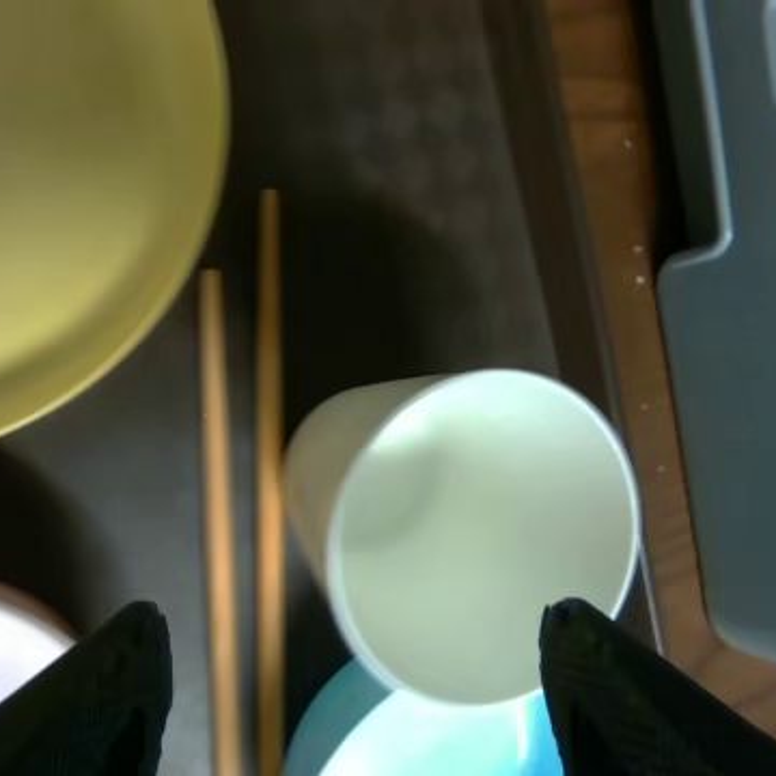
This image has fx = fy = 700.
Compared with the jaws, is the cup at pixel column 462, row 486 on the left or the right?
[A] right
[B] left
A
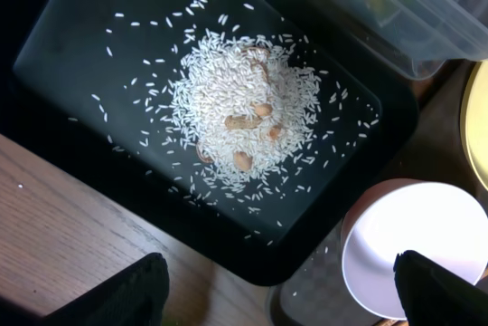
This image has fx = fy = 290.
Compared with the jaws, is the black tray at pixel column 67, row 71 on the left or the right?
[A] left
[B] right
A
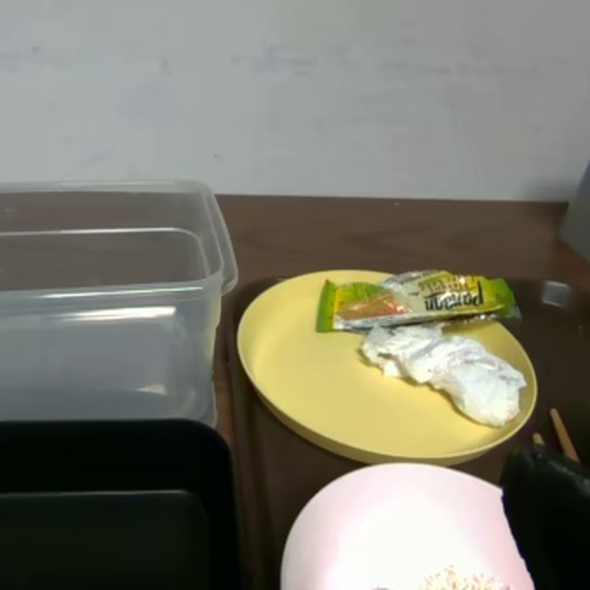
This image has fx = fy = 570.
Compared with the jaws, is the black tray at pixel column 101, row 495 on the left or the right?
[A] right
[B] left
B
